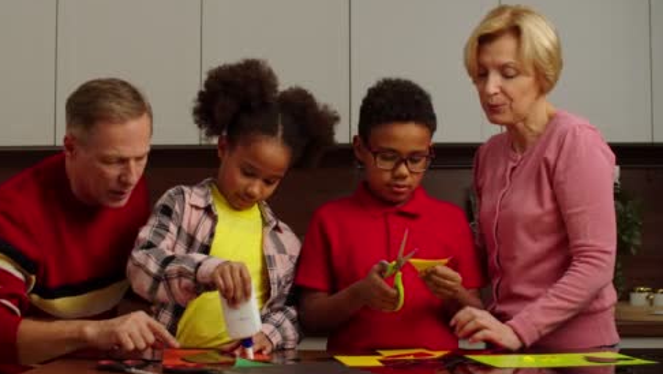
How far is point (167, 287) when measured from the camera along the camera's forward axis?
4.54 feet

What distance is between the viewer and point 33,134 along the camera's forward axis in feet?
8.84

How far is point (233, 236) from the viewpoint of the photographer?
1.53 m

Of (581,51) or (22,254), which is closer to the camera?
(22,254)

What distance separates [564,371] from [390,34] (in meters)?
1.76

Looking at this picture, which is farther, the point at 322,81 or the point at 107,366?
the point at 322,81

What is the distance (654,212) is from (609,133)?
449 mm

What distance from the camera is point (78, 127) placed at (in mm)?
1444

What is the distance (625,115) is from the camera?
268 cm

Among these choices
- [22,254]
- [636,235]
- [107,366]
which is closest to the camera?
[107,366]

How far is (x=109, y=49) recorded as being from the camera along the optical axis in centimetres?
270

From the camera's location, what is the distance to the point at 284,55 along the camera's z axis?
2.69 m

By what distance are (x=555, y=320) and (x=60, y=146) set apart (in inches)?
73.6

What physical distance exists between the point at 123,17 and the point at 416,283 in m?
1.53

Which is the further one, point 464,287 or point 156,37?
point 156,37

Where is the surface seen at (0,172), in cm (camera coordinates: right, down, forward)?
(-116, -5, 296)

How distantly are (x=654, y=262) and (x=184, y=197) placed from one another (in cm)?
199

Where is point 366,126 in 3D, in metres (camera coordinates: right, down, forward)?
(0.07, -0.12, 1.66)

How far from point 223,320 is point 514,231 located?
1.69 ft

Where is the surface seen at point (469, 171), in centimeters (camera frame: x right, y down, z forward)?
(48, -5, 296)

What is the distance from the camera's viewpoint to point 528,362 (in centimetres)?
119

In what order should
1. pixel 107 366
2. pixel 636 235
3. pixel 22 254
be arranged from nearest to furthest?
pixel 107 366 < pixel 22 254 < pixel 636 235

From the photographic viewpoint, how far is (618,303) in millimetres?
2563
